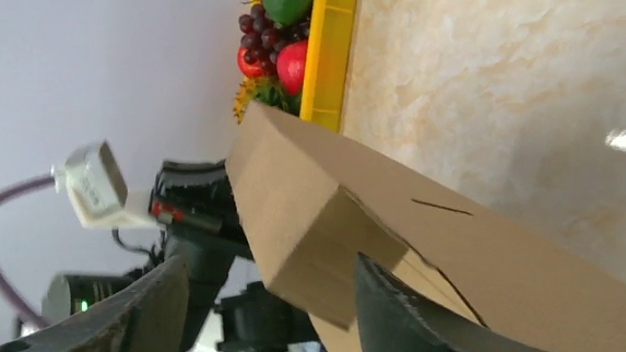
Is the box near (321, 199) left or right of the gripper, and by how much?
1.8 centimeters to the right.
How far must the end effector move forward until its tips are level with the box near (321, 199)?
Approximately 1.9 centimeters.
